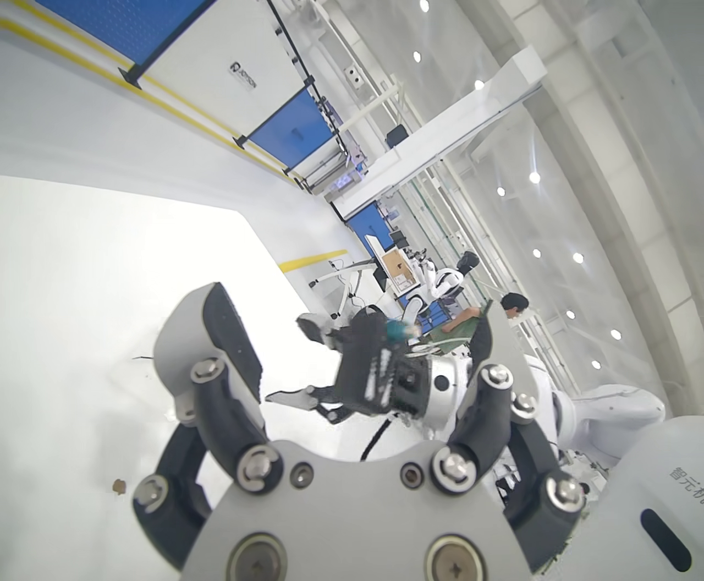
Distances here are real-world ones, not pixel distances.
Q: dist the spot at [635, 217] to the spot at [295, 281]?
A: Roughly 4.49 m.
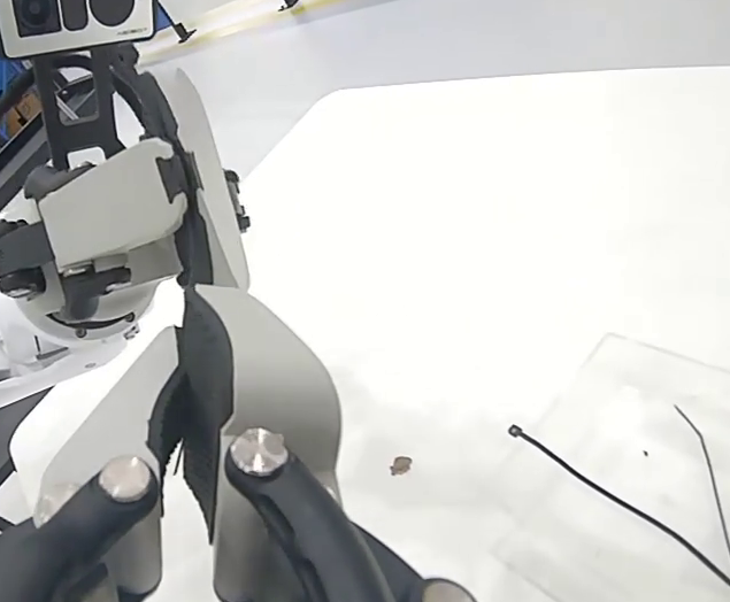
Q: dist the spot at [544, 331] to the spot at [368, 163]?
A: Roughly 0.27 m.
